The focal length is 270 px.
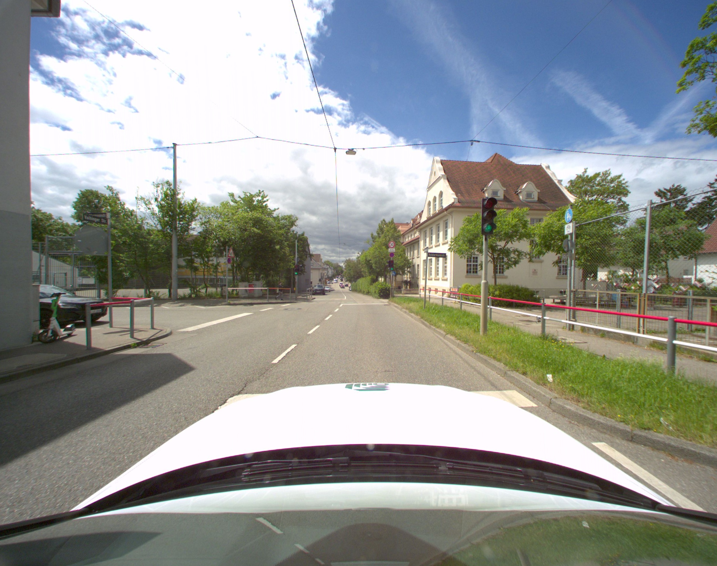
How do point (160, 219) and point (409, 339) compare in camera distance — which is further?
point (160, 219)

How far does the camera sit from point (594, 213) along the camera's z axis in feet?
49.1

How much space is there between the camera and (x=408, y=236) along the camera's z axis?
59991 mm

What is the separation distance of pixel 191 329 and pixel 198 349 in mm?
3408

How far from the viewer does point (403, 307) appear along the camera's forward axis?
14.2 meters

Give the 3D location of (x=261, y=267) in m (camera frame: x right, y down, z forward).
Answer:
(-10.14, -1.40, 26.67)

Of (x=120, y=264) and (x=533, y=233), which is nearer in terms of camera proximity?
(x=533, y=233)

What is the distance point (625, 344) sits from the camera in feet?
20.3

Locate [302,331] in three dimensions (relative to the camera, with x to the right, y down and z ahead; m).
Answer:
(-1.95, 1.58, 8.56)

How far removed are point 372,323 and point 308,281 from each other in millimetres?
63300

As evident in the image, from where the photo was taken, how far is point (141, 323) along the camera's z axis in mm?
10574

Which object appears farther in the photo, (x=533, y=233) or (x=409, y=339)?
(x=533, y=233)

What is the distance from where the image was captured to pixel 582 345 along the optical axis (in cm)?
611

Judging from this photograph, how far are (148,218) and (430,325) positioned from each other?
69.5 feet

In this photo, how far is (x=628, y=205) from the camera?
3031 centimetres

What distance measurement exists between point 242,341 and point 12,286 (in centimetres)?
487

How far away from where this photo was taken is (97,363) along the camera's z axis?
17.4 ft

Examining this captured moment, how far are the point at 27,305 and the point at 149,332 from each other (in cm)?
245

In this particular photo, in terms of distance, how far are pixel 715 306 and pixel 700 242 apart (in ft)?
63.4

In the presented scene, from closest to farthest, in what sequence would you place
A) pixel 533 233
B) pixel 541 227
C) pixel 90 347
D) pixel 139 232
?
pixel 90 347 < pixel 533 233 < pixel 541 227 < pixel 139 232

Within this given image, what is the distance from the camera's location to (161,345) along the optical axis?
6.96m

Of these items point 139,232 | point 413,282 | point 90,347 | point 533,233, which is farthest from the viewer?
point 413,282

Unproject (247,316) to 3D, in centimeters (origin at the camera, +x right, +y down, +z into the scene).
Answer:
(-539, 159, 1245)
